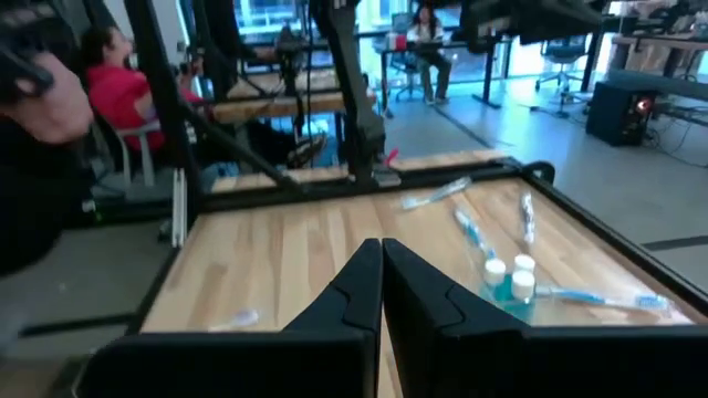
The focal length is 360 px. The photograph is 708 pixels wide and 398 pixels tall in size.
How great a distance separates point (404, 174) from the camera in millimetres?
837

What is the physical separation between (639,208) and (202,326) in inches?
100.78

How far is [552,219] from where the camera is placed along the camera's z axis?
0.659m

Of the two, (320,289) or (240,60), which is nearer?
(320,289)

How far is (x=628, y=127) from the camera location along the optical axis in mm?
2894

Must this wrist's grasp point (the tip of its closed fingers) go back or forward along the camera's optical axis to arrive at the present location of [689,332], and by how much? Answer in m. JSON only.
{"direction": "back", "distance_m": 0.074}

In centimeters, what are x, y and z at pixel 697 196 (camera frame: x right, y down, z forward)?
(214.8, 0.3, 221.9)

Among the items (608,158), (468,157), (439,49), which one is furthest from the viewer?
(439,49)

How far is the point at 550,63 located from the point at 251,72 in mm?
4139

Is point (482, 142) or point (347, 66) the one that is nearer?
point (347, 66)

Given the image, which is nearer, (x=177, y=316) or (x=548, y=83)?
(x=177, y=316)

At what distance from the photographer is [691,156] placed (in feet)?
8.768

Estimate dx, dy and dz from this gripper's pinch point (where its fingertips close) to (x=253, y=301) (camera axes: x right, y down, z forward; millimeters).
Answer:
(-153, 135, 414)

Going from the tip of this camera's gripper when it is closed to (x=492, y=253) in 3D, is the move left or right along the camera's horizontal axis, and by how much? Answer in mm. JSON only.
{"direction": "right", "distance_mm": 214}

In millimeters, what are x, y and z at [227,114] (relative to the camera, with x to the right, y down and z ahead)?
(-566, -371, 1639)

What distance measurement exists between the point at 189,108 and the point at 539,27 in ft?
1.904

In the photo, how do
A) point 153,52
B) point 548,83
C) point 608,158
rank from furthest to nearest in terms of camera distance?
point 548,83 → point 608,158 → point 153,52

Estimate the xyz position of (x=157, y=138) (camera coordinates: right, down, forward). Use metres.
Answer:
(-1.044, -0.307, 1.930)

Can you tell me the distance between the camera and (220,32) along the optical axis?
1923 mm

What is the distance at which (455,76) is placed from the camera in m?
4.604

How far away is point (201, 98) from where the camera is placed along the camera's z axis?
1.767m

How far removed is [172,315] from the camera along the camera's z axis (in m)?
0.507

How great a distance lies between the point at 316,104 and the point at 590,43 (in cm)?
380.5

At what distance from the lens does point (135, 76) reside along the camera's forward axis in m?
1.829

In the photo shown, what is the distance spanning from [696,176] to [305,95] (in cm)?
269.8

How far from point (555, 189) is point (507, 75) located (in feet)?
15.294

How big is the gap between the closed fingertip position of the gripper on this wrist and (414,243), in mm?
527
